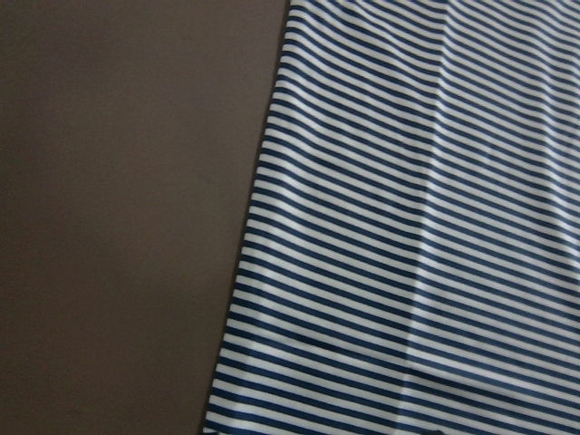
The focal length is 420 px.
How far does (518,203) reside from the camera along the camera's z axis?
23.0 cm

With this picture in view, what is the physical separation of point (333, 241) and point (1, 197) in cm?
14.0

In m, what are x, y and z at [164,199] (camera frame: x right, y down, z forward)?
(-0.054, -0.009, 0.182)

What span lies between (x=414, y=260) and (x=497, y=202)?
6.1 centimetres

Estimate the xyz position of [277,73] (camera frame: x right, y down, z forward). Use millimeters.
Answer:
(-6, -70, 203)

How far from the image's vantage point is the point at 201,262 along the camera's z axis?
0.182 metres

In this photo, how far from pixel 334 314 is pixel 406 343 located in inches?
1.52

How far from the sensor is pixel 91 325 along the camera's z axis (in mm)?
169

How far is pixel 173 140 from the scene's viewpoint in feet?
0.611

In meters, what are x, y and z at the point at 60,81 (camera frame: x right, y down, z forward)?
(-0.098, -0.059, 0.179)

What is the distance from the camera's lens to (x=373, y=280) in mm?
201

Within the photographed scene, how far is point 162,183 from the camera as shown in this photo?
183 millimetres

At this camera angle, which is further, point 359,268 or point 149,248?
point 359,268

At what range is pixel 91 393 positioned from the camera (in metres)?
0.165

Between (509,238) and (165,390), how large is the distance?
18.6cm

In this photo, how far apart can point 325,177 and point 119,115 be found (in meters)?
0.096

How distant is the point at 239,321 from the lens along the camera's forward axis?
181mm

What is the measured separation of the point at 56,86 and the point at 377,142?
14.8cm

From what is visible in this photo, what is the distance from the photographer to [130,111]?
184 mm

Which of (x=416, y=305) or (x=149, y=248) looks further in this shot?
(x=416, y=305)
